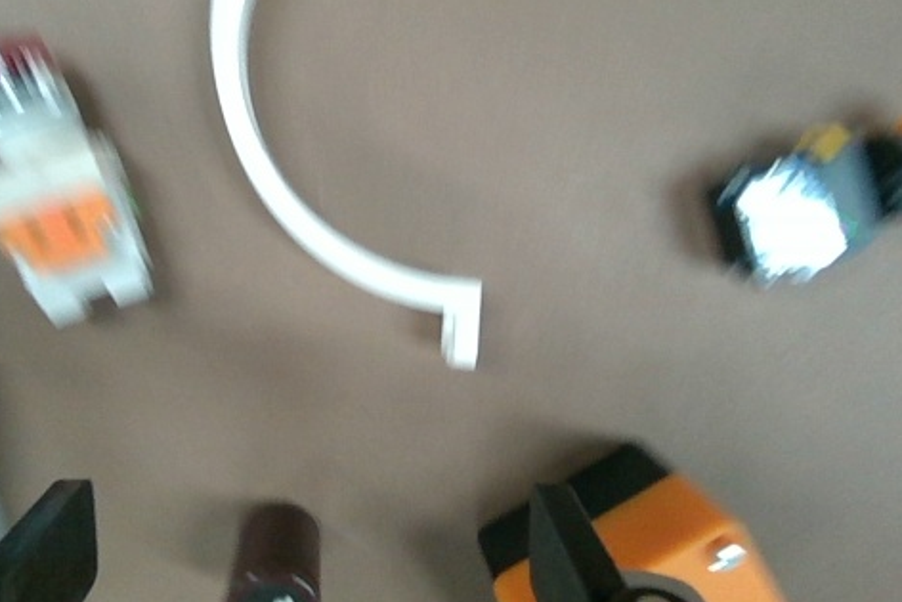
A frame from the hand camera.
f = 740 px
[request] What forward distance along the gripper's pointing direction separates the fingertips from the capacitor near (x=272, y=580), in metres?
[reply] Approx. 0.05 m.
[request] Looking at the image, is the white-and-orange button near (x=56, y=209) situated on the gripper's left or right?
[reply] Left.
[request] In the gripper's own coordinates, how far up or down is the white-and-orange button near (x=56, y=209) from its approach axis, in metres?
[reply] Up: 0.07 m.
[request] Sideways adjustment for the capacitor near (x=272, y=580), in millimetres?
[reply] Left: 16 mm.
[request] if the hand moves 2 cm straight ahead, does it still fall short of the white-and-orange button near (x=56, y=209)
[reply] Yes.
